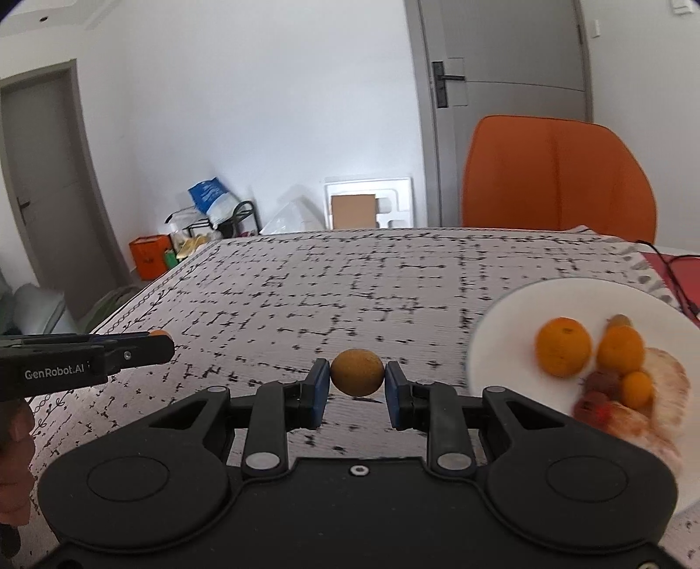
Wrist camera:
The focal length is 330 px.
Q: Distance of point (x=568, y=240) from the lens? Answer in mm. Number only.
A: 365
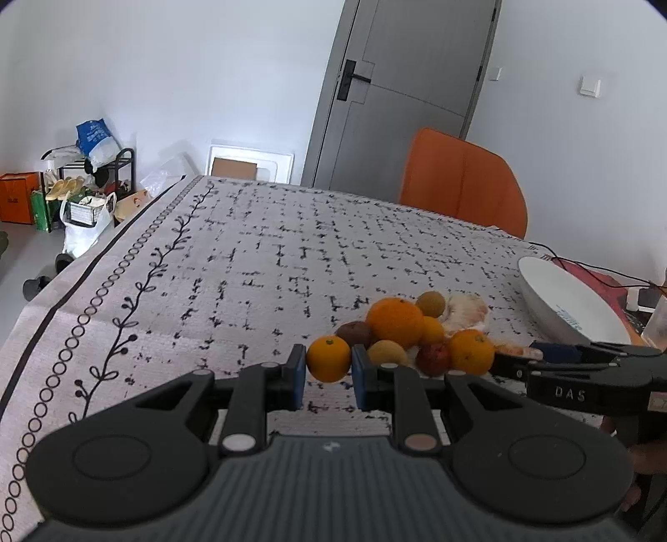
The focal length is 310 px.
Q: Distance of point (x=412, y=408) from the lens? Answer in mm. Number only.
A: 74
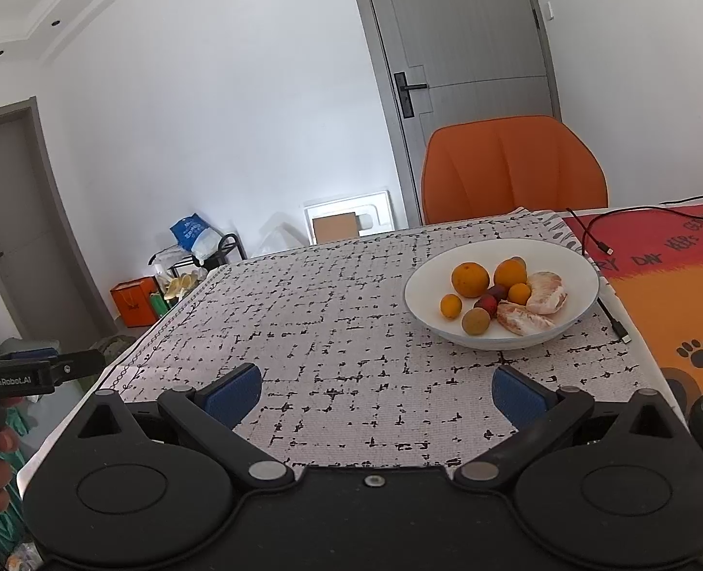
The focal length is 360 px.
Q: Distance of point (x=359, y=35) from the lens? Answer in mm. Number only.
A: 1460
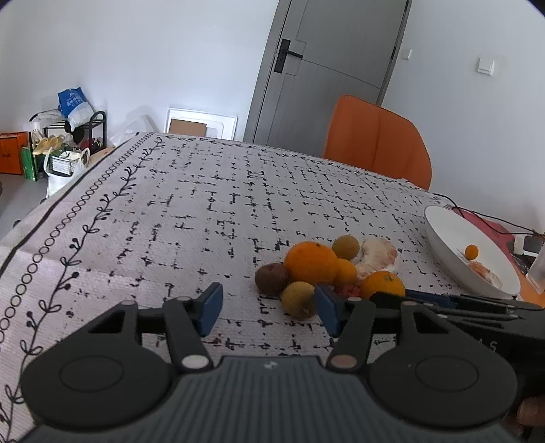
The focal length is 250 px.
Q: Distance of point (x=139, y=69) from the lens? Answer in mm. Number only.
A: 1241
